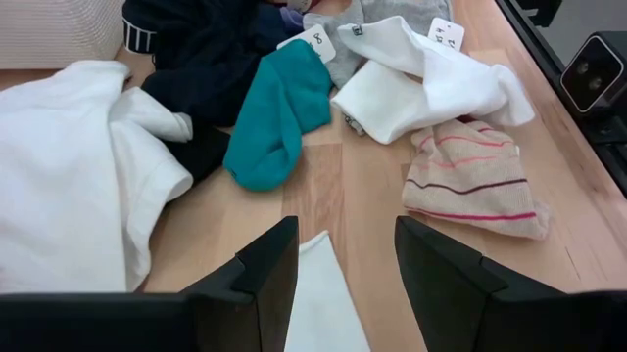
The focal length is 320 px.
Input: How far is the large white garment from where the picture was taken?
Output: Maybe 7.9 in.
Input: How far is the beige striped sock at pixel (470, 181) from where the picture was taken?
Output: Maybe 8.1 in.
Input: How far is the small white cloth from where the picture was taken?
Output: Maybe 7.5 in.
Input: How far is the teal sock at pixel (274, 116) from where the picture was taken?
Output: Maybe 10.2 in.
Input: Give me the width of the teal sock at pixel (274, 116), please.
Output: Just about 2.4 in.
